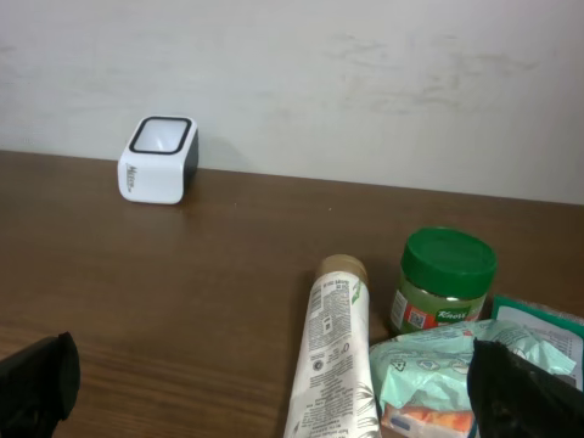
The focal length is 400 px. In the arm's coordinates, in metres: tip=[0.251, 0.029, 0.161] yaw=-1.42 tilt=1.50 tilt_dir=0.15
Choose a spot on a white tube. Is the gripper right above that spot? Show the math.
White tube: pixel (333, 399)
Spot straight below the gripper: below the image
Gap right in the image ≈ 0.043 m
Gap up in the image ≈ 0.092 m
Image right, in the arm's axes = (cos(yaw), sin(yaw)) = (cos(-1.42), sin(-1.42)) = (0.150, -0.989)
Image up, in the arm's axes = (-sin(yaw), cos(yaw)) = (0.989, 0.150)
Move = gap right * image right + gap up * image up = 0.043 * (0.150, -0.989) + 0.092 * (0.989, 0.150) = (0.097, -0.029) m
New position = tip + move = (0.251, 0.029) + (0.097, -0.029) = (0.348, 0.000) m
Distance to move = sqrt(0.097^2 + (-0.029)^2) = 0.101 m
Lined up (within 0.02 m)? 0.101 >= 0.02, so no
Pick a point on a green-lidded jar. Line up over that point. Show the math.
Green-lidded jar: pixel (450, 262)
Spot straight below the gripper: below the image
Gap right in the image ≈ 0.137 m
Gap up in the image ≈ 0.174 m
Image right, in the arm's axes = (cos(yaw), sin(yaw)) = (cos(-1.42), sin(-1.42)) = (0.150, -0.989)
Image up, in the arm's axes = (-sin(yaw), cos(yaw)) = (0.989, 0.150)
Move = gap right * image right + gap up * image up = 0.137 * (0.150, -0.989) + 0.174 * (0.989, 0.150) = (0.193, -0.109) m
New position = tip + move = (0.251, 0.029) + (0.193, -0.109) = (0.444, -0.080) m
Distance to move = sqrt(0.193^2 + (-0.109)^2) = 0.222 m
Already lined up (within 0.02 m)? 0.222 >= 0.02, so no
